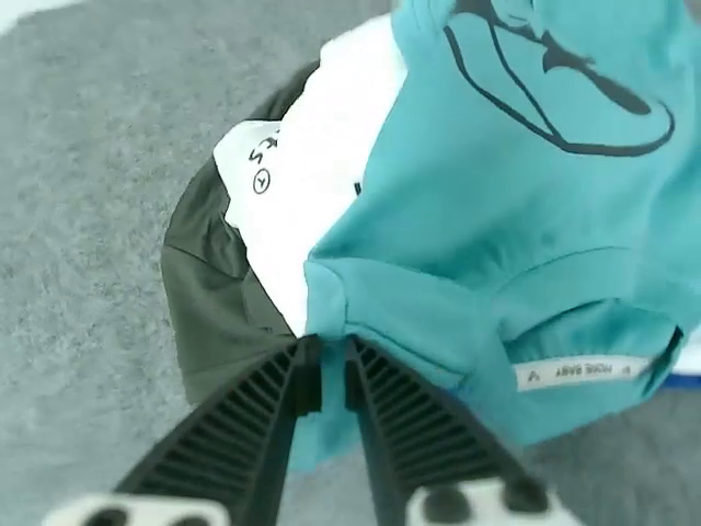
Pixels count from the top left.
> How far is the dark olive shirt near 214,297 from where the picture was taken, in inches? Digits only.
12
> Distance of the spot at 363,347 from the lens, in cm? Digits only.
13
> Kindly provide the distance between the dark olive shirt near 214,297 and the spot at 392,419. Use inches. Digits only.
9
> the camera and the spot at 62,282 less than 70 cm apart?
Yes.
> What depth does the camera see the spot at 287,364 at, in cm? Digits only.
12
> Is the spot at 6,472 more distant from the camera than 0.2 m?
Yes.
